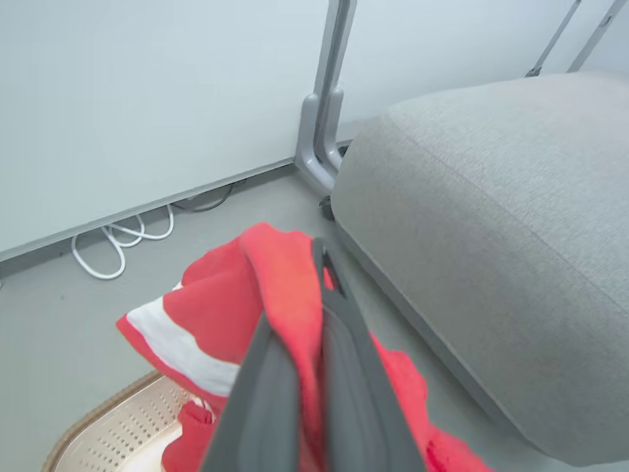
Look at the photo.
Please report the distance between the lens and the spot at (487, 197). Measure in cm. Just the number.
Answer:
38.9
The spot at (282, 362) further away than the spot at (195, 436)?
Answer:
Nope.
does the spot at (90, 429) sit closer to the lens than the spot at (569, 34) does
Answer:
Yep.
Given the spot at (474, 246) and the spot at (576, 33), return the one closer to the camera.
Answer:
spot at (474, 246)
Give me the direct distance from the spot at (487, 197) to the spot at (195, 436). Measure in cm. Just the number.
Answer:
44.9
